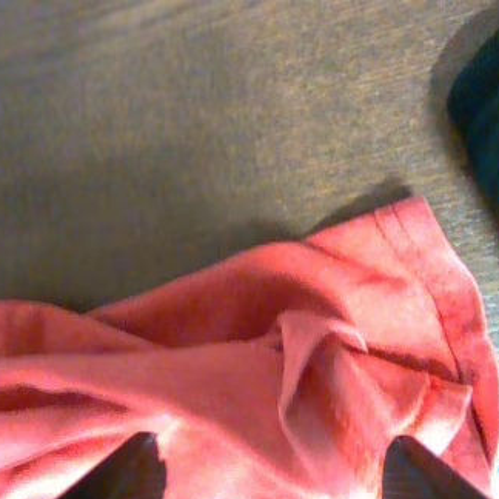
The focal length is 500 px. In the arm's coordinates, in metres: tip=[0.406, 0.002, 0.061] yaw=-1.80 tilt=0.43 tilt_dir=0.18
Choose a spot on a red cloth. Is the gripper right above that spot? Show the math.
Red cloth: pixel (304, 353)
Going straight down, the gripper lands at: (297, 404)
Gap right in the image ≈ 0.001 m
Gap up in the image ≈ 0.013 m
Image right, in the arm's axes = (cos(yaw), sin(yaw)) = (cos(-1.80), sin(-1.80)) = (-0.227, -0.974)
Image up, in the arm's axes = (-sin(yaw), cos(yaw)) = (0.974, -0.227)
Move = gap right · image right + gap up · image up = 0.001 · (-0.227, -0.974) + 0.013 · (0.974, -0.227) = (0.012, -0.004) m
Target = tip + move = (0.406, 0.002) + (0.012, -0.004) = (0.418, -0.002) m
Length of the move = √(0.012² + (-0.004)²) = 0.013 m
Lined up (within 0.02 m)? 0.013 < 0.02, so yes
